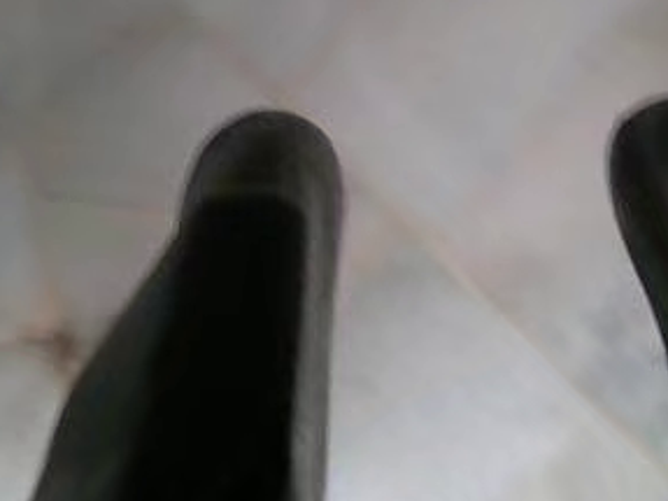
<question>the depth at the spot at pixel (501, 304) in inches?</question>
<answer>~25.7 in</answer>
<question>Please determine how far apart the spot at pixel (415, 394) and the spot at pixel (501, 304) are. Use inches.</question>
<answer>~3.4 in</answer>
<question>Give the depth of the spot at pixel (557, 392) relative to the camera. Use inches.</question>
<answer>~25.9 in</answer>
